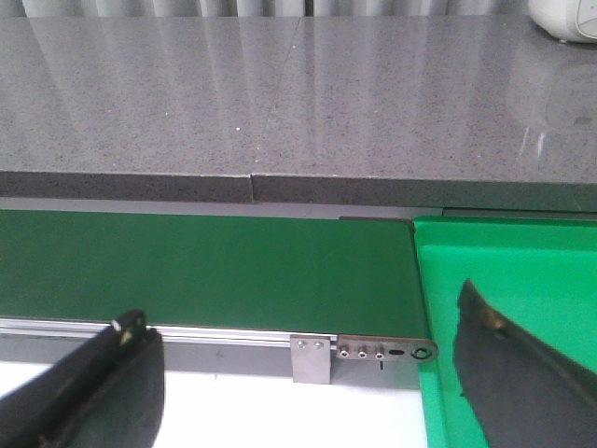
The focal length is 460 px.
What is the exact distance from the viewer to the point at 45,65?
828mm

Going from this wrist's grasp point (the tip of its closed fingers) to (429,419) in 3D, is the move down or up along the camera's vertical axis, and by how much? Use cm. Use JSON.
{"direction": "down", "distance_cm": 13.1}

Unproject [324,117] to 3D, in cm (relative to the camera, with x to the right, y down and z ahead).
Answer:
(4.0, -13.3, 63.7)

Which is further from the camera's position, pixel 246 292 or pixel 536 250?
pixel 536 250

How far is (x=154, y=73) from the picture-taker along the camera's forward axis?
0.783m

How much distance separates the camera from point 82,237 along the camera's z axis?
19.12 inches

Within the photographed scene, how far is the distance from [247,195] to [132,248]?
0.468 feet

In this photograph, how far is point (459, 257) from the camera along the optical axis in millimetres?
543

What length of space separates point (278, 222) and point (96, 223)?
198 millimetres

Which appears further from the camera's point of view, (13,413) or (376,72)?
(376,72)

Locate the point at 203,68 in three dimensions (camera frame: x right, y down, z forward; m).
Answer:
(-0.158, -0.249, 0.796)

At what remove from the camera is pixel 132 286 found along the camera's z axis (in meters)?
0.430

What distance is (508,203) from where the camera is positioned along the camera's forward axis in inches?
20.34

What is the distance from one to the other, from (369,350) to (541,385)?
0.313m

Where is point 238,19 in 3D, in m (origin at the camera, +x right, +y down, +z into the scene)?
(-0.126, -0.430, 1.023)

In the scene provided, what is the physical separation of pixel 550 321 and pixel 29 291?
506mm

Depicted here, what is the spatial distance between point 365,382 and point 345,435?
5.3 centimetres

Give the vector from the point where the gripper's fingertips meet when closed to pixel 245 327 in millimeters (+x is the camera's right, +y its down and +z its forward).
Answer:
(-45, 64, 273)

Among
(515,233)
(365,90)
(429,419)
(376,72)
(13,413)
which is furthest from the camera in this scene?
(376,72)

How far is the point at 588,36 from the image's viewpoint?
0.784 m

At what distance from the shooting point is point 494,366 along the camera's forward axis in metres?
0.095

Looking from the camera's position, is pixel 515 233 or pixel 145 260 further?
pixel 515 233

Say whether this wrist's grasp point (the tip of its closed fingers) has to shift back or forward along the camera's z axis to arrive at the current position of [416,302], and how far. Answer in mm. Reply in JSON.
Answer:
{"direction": "forward", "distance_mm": 287}

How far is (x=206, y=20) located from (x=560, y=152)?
0.785m

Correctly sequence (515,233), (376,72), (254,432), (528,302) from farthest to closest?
(376,72)
(515,233)
(528,302)
(254,432)

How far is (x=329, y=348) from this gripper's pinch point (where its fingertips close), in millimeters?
284

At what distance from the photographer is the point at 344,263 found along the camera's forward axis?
443 mm
